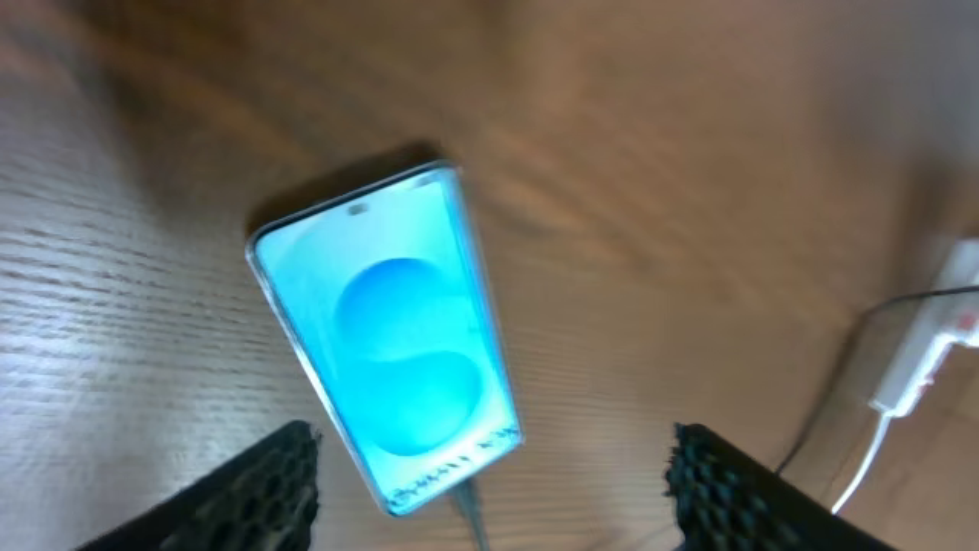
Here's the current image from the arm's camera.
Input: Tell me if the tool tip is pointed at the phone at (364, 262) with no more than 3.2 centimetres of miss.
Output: no
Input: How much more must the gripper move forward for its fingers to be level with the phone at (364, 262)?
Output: Close to 0.081 metres.
